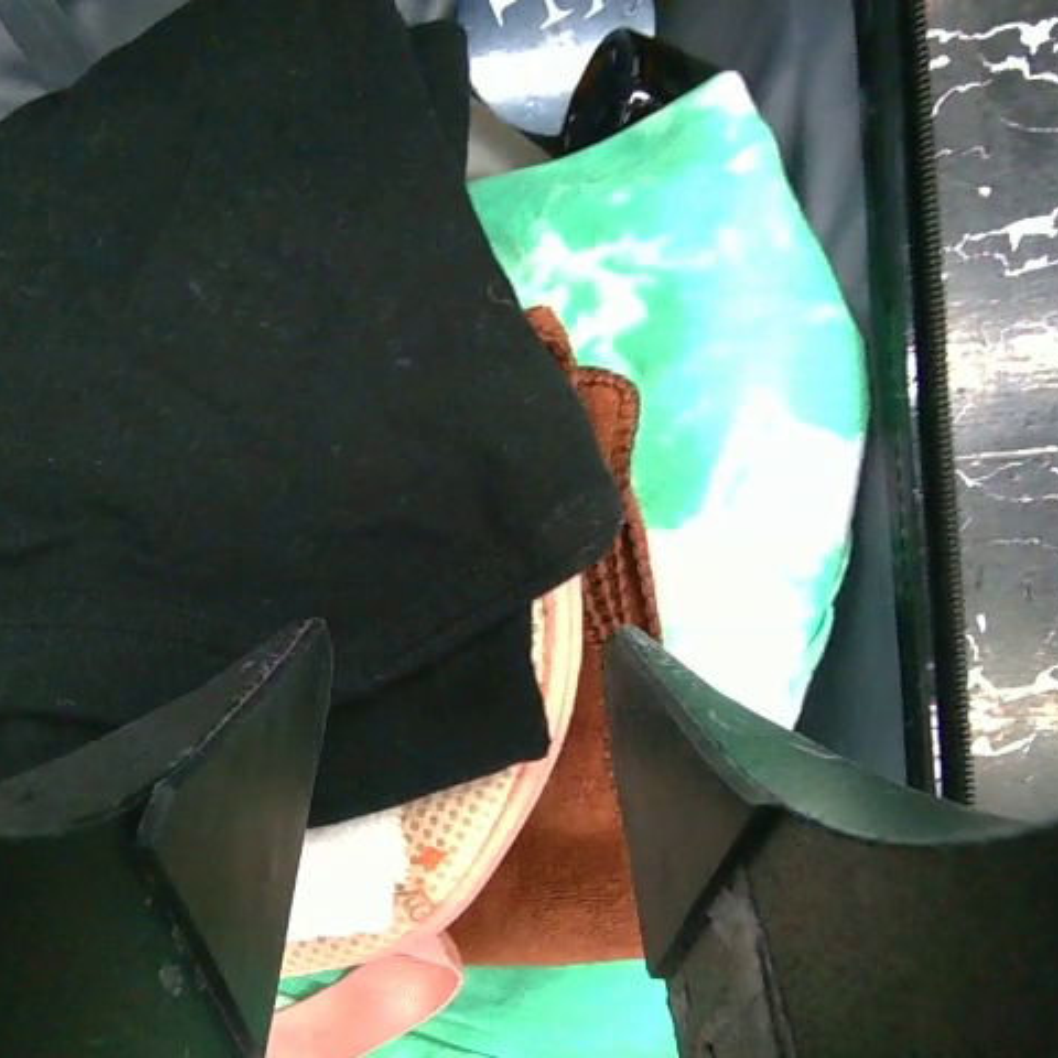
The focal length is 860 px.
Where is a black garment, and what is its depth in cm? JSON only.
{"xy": [159, 373], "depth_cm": 18.3}
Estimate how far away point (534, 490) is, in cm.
16.0
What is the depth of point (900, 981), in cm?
5.4
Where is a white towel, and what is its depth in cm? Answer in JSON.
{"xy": [351, 876], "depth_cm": 18.3}
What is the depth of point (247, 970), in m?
0.103
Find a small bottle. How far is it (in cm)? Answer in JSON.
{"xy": [635, 76], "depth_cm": 23.9}
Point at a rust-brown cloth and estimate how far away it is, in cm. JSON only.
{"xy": [556, 904], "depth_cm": 21.4}
